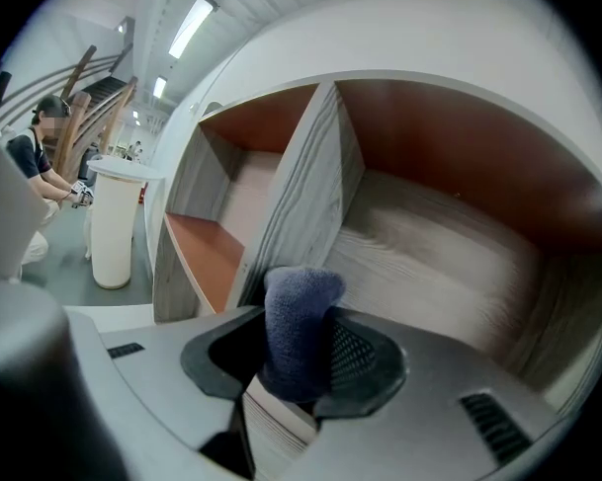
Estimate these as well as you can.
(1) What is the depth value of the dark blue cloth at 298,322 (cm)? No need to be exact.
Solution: Around 8 centimetres.
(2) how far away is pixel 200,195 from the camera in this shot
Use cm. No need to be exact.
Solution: Around 30 centimetres.
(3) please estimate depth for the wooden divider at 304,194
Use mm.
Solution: Around 105 millimetres.
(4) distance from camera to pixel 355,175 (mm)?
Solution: Around 170 millimetres.
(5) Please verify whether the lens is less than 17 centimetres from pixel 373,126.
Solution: Yep.
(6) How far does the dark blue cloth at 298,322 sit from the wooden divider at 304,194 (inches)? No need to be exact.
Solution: Around 3 inches.
